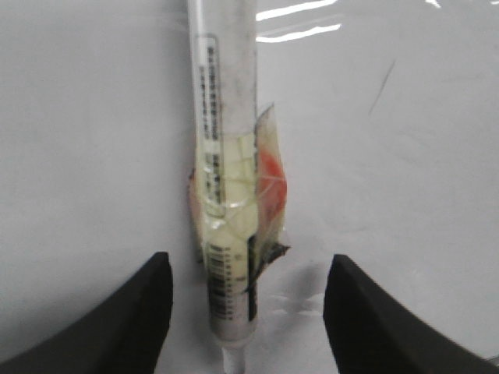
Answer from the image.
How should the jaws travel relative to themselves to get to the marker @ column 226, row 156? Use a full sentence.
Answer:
The gripper-frame move from the fingertips to the marker @ column 226, row 156 is 0.5 centimeters to the left, 4.4 centimeters up and 1.2 centimeters back.
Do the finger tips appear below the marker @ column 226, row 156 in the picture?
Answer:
Yes.
